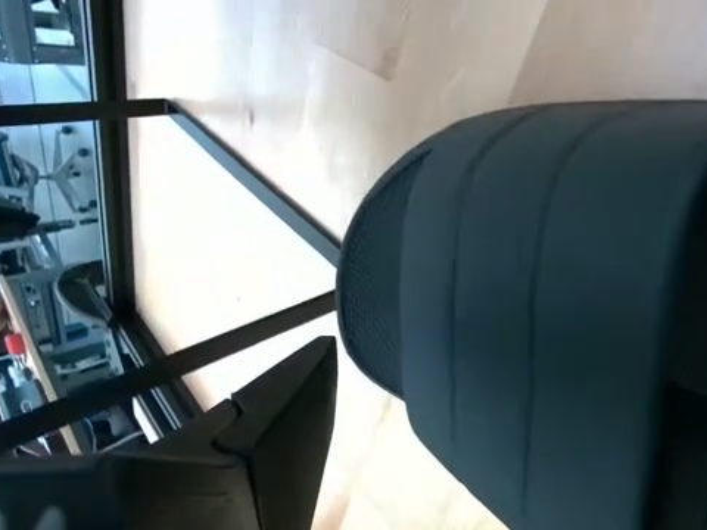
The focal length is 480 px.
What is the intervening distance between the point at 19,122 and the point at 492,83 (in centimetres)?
25.7

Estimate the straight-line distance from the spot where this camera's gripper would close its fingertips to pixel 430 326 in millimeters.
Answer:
10

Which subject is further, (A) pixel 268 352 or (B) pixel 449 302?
(A) pixel 268 352

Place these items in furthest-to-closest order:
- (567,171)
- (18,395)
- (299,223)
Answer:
(18,395)
(299,223)
(567,171)

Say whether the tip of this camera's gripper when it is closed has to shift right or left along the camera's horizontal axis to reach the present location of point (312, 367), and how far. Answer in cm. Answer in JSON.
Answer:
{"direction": "left", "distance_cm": 2.8}

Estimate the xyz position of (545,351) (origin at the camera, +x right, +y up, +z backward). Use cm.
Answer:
(3.3, -1.5, -7.9)

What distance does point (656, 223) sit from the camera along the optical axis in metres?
0.063

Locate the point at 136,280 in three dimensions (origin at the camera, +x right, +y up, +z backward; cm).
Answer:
(-19.7, -1.4, -45.6)

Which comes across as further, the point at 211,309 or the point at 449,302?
the point at 211,309

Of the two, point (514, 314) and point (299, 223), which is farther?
point (299, 223)

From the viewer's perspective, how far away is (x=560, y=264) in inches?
2.94

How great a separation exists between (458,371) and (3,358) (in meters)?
2.998

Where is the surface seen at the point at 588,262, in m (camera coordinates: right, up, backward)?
(0.037, 0.000, -0.071)

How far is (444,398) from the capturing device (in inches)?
4.02

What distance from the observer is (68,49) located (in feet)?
7.604

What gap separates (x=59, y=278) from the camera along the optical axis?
0.489m

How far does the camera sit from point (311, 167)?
0.706 ft

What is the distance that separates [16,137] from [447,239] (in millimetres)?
4877

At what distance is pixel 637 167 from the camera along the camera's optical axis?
0.067m

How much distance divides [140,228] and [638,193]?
41.2cm

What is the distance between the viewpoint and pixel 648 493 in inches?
2.65

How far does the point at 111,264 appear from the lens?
1.450ft

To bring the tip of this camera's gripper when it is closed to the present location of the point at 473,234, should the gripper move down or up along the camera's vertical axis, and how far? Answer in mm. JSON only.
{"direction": "up", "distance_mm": 26}

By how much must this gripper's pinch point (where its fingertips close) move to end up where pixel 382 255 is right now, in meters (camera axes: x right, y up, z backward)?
(-0.013, 0.023, -0.033)

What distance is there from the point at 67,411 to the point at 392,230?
102 mm

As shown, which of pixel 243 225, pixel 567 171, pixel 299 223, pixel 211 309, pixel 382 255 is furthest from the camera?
pixel 211 309

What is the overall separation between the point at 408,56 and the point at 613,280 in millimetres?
119
